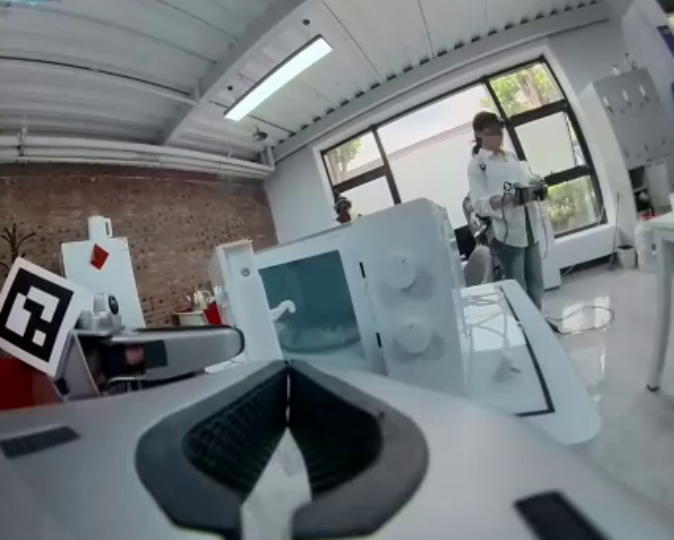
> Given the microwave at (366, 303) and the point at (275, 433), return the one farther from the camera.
The microwave at (366, 303)
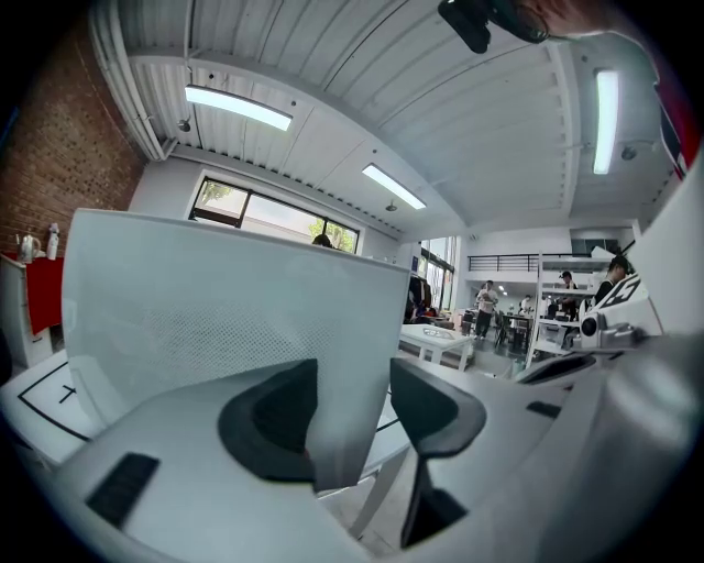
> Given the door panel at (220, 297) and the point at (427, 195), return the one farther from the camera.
The point at (427, 195)
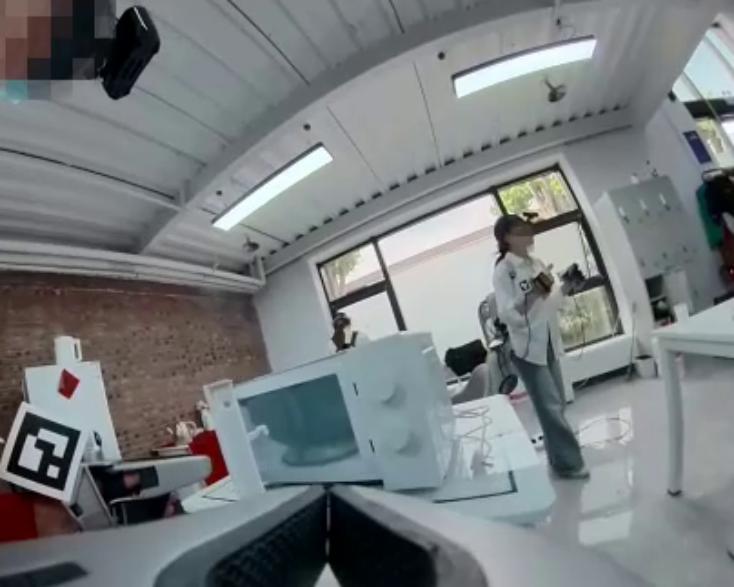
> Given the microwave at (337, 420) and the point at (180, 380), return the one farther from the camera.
The point at (180, 380)
